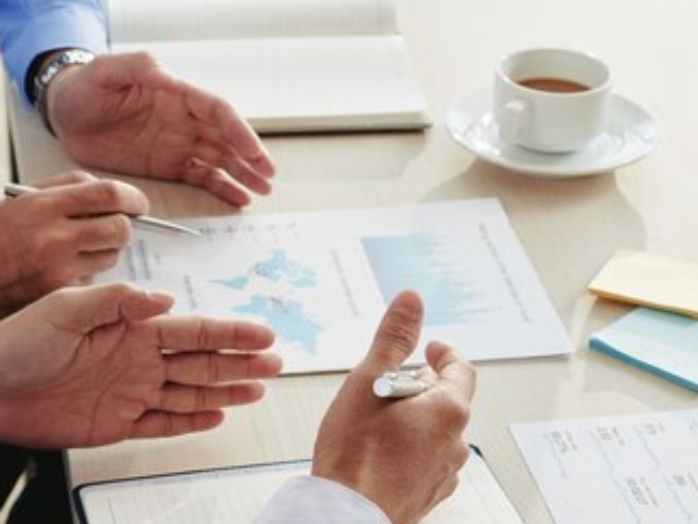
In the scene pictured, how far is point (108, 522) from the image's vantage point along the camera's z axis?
1.02 meters

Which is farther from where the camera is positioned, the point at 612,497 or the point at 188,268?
the point at 188,268

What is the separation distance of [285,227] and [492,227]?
17cm

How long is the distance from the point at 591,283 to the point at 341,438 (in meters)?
0.30

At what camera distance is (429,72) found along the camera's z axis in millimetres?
1578

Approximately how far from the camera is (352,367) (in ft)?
3.89

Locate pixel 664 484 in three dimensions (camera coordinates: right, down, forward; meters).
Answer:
(0.20, 0.14, 1.08)

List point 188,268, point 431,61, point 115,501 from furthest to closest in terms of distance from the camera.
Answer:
point 431,61, point 188,268, point 115,501

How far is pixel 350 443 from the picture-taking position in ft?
3.45

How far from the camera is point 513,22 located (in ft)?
5.48

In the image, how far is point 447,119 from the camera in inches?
57.6

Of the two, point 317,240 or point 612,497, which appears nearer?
point 612,497

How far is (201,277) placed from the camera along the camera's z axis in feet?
4.18

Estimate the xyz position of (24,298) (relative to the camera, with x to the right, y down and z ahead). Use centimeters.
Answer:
(-26, 3, 130)

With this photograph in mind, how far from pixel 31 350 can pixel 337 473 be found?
26cm

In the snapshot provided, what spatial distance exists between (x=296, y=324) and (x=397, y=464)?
22 cm

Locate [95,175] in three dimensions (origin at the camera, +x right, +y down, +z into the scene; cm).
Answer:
(-22, -8, 142)

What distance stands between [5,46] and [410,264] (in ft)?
1.97

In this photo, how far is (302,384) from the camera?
1170 mm

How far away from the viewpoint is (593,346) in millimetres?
1210

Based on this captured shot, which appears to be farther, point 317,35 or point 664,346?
point 317,35

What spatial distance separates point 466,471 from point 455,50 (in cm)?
64

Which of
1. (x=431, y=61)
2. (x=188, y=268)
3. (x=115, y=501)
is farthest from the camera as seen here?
(x=431, y=61)
